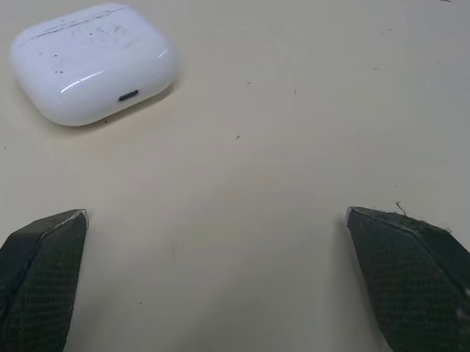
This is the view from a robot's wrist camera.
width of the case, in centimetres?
5.0 cm
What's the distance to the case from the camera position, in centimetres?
11.8 cm
